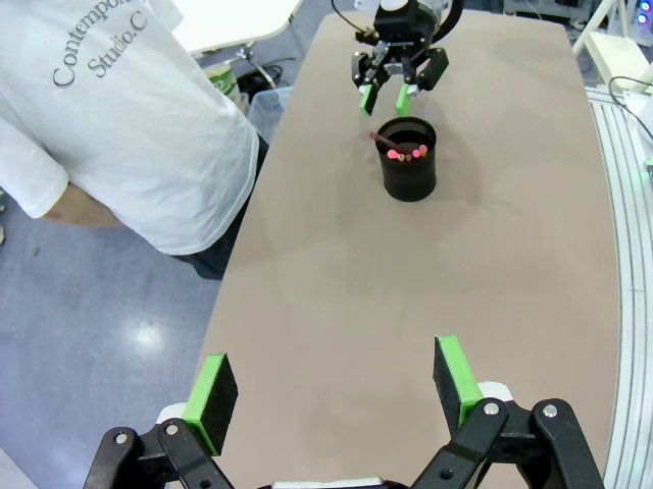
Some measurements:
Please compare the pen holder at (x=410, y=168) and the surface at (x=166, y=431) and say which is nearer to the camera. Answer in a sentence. From the camera's viewpoint, the closer of the pen holder at (x=410, y=168) and the surface at (x=166, y=431) is the surface at (x=166, y=431).
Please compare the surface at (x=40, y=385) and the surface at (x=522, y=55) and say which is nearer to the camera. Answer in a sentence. From the camera's viewpoint, the closer of the surface at (x=40, y=385) and the surface at (x=522, y=55) is the surface at (x=522, y=55).
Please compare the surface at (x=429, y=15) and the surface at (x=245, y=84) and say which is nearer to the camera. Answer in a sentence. From the camera's viewpoint, the closer of the surface at (x=429, y=15) and the surface at (x=245, y=84) is the surface at (x=429, y=15).
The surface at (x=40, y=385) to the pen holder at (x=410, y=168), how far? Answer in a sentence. The distance from the surface at (x=40, y=385) to the pen holder at (x=410, y=168) is 98.7 inches.
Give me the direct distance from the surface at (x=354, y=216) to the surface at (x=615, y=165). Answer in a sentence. From the surface at (x=354, y=216) to the surface at (x=615, y=165) it is 23.7 inches.
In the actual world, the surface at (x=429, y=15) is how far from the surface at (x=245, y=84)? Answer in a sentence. The distance from the surface at (x=429, y=15) to the surface at (x=245, y=84) is 77.0 inches.
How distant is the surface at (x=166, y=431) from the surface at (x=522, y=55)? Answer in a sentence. Going straight from the surface at (x=522, y=55) to the surface at (x=166, y=431) covers 32.8 inches.
